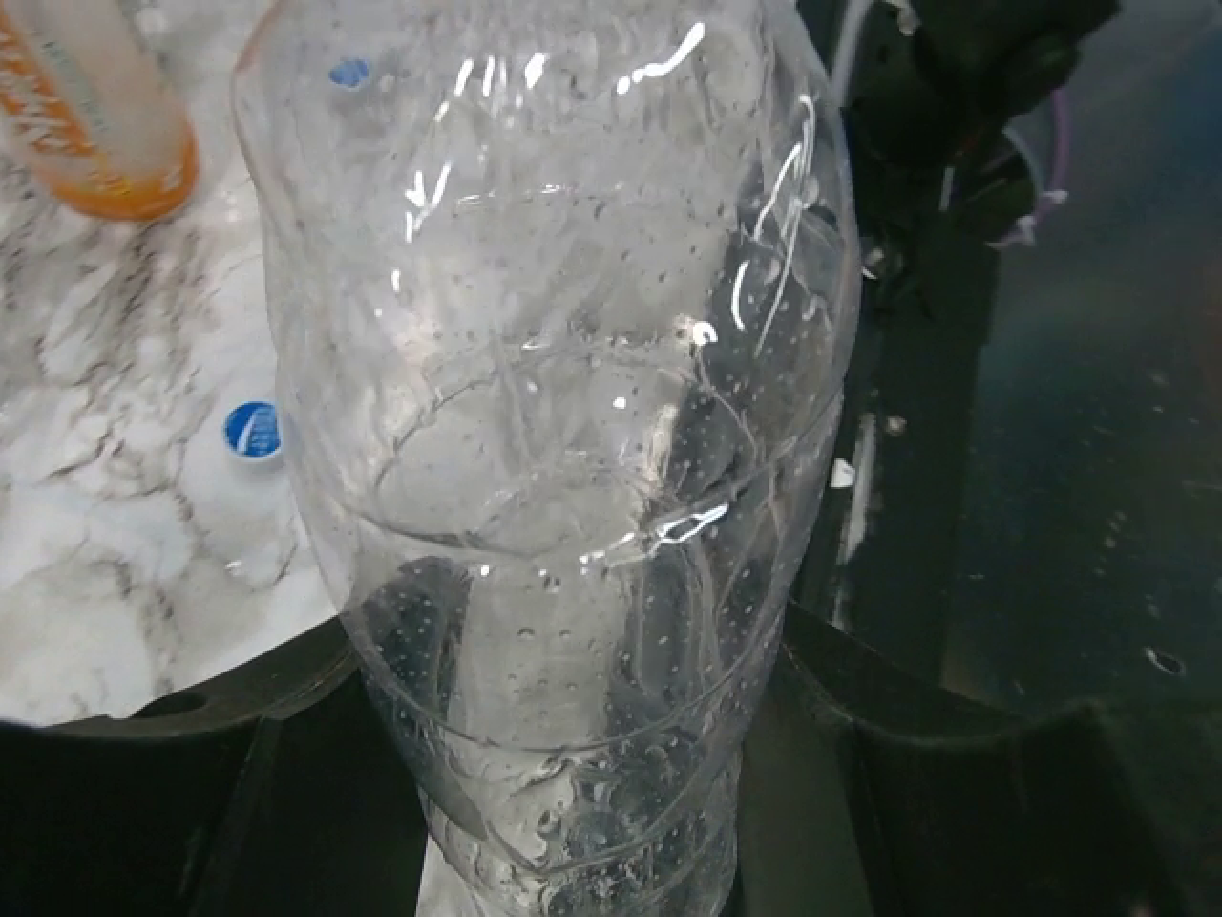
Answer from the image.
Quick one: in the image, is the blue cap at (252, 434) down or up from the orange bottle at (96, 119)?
Down.
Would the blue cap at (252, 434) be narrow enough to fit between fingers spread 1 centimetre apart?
No.
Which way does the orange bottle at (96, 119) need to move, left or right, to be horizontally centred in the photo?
Right.
